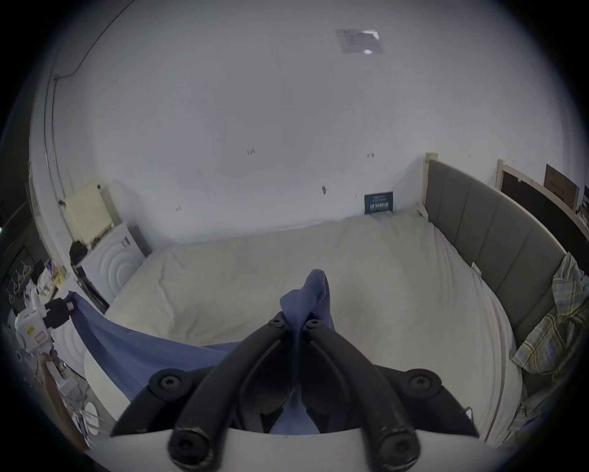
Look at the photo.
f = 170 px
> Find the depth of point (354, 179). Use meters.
~0.863 m
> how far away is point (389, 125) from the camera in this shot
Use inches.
~26.8 in
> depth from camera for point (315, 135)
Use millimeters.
~760 mm
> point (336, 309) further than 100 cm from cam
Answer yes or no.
No
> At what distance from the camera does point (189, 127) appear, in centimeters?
~74.5 cm
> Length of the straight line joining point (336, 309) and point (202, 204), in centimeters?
~98.7 cm
